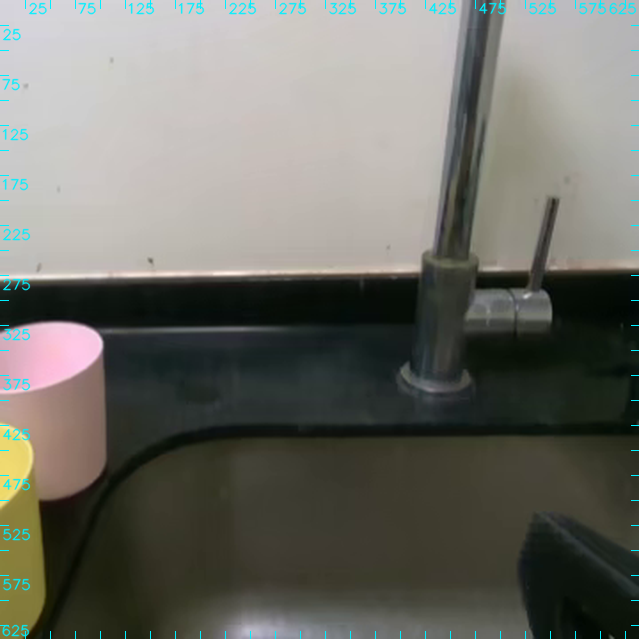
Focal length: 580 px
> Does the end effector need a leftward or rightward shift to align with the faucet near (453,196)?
Hmm, right.
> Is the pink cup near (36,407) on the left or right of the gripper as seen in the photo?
Should be left.
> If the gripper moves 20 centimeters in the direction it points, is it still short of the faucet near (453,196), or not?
Yep.
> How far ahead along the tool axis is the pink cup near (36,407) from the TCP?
Approximately 16.3 centimeters.
